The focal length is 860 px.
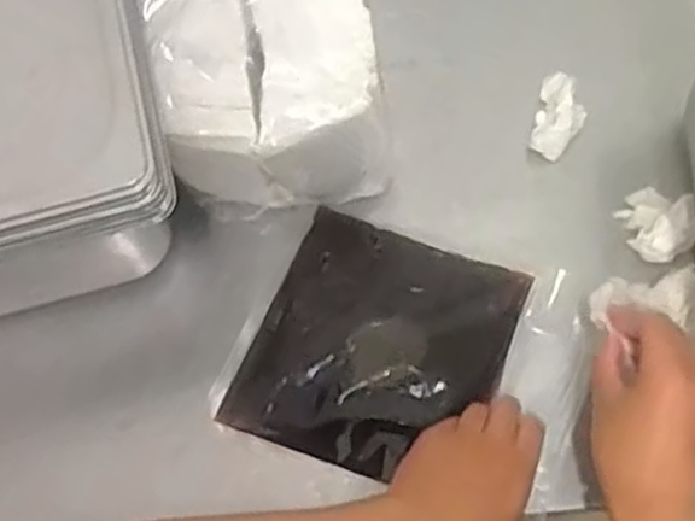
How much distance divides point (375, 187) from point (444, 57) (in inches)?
5.64

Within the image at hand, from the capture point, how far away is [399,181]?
65.1 cm

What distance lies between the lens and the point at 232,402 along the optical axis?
59.1 cm

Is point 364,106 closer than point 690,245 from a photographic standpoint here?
Yes

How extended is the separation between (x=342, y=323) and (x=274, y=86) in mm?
167

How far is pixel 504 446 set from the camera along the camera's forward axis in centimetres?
51.7

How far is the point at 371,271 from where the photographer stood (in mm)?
592

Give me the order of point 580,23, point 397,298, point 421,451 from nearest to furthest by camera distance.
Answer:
point 421,451, point 397,298, point 580,23

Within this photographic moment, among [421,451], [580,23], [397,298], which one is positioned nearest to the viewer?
[421,451]

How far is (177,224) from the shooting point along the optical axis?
0.630 meters

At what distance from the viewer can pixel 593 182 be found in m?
0.635

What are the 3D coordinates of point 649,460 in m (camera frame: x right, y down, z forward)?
(0.159, 0.105, 0.452)

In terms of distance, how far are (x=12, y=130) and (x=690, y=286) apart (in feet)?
1.675

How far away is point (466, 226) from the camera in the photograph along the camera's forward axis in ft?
2.081

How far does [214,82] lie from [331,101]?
7.4cm

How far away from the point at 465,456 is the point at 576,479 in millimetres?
107

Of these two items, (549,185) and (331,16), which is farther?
(549,185)

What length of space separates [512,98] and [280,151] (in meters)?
0.240

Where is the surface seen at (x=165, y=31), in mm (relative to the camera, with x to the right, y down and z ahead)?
(-113, -143, 533)

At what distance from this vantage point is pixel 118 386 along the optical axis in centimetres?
60.7

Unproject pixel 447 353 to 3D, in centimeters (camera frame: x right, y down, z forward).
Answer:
(6.7, 6.3, 57.9)

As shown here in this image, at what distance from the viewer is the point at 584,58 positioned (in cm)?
69.0
